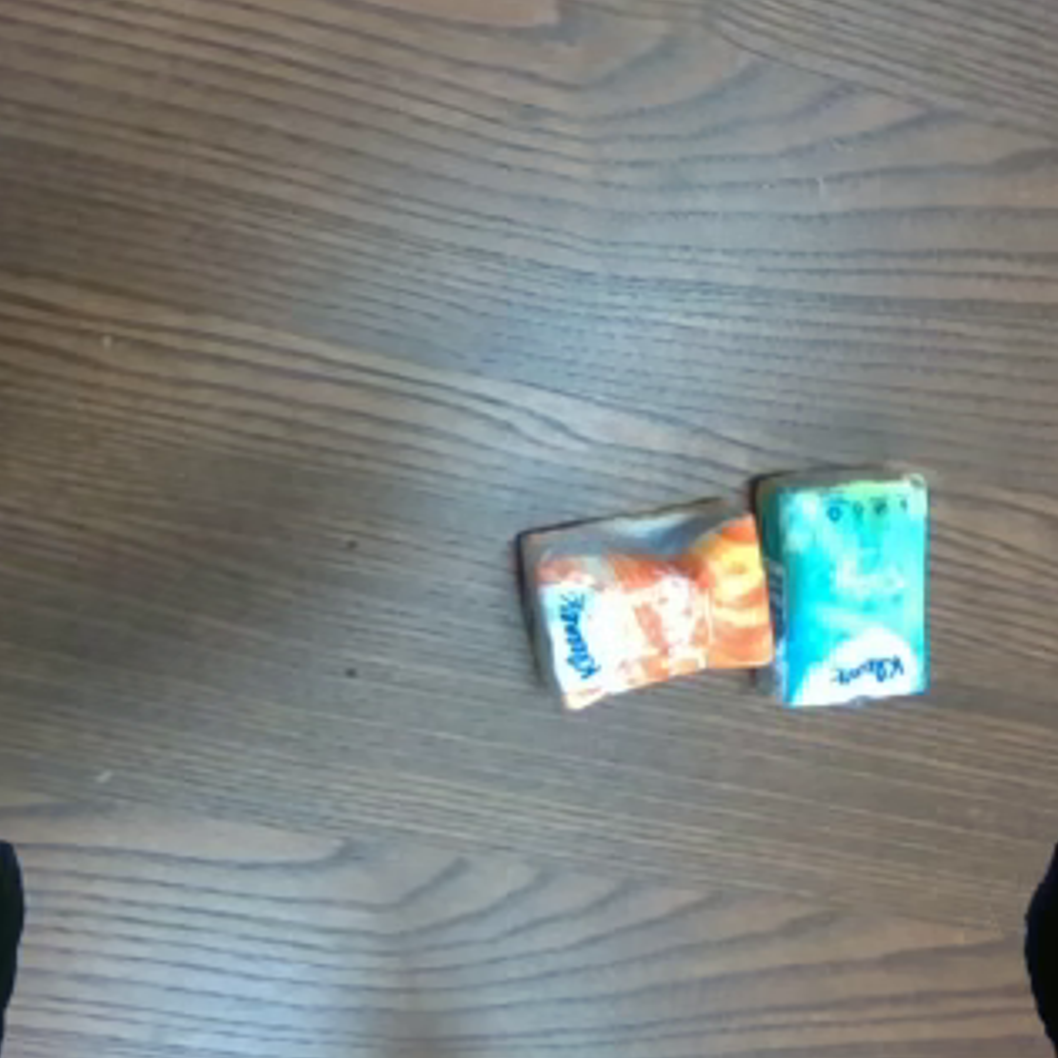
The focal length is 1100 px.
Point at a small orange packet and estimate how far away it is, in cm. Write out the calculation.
Location: (646, 582)
Edge pixels: (533, 624), (764, 582)
Apparent size = sqrt((764 - 533)^2 + (624 - 582)^2) = 235 px
Physical size ≈ 7.5 cm
Depth = focal length * physical size / apparent size = 1100 * 7.5 / 235 = 35.1 cm
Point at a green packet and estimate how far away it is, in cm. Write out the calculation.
Location: (838, 512)
Edge pixels: (840, 471), (845, 703)
Apparent size = sqrt((845 - 840)^2 + (703 - 471)^2) = 232 px
Physical size ≈ 7.6 cm
Depth = focal length * physical size / apparent size = 1100 * 7.6 / 232 = 36.0 cm
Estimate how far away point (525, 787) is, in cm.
37.6
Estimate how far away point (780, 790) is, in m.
0.39
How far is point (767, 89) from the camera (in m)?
0.36
